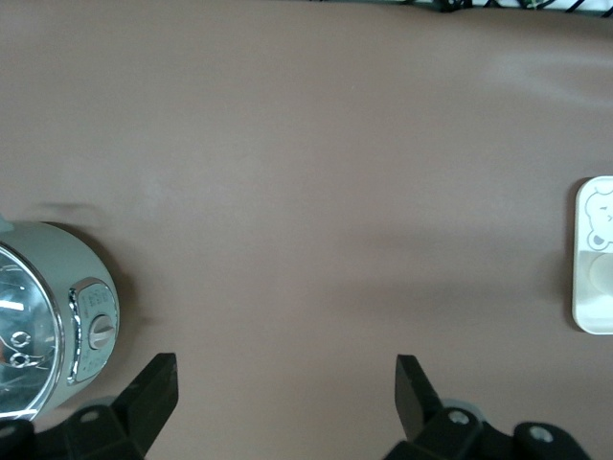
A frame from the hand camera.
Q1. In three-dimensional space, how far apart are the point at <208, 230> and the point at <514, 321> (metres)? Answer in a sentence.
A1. A straight line from the point at <208, 230> to the point at <514, 321> would be 0.452 m long.

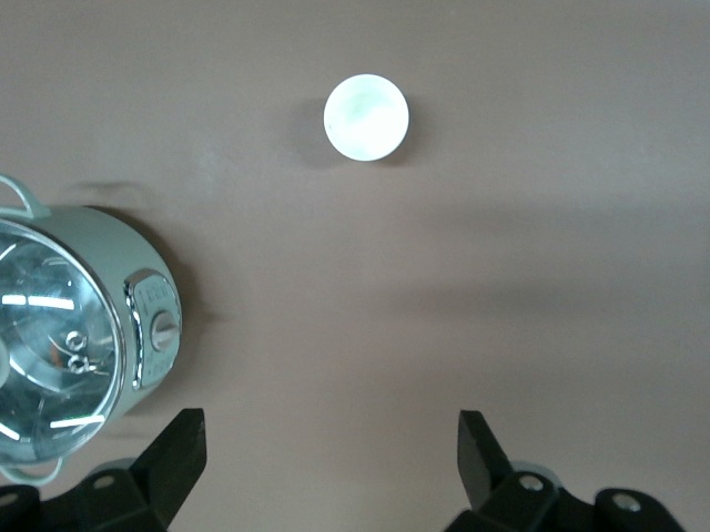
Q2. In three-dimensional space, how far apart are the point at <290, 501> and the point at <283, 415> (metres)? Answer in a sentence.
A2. A straight line from the point at <290, 501> to the point at <283, 415> would be 0.123 m long.

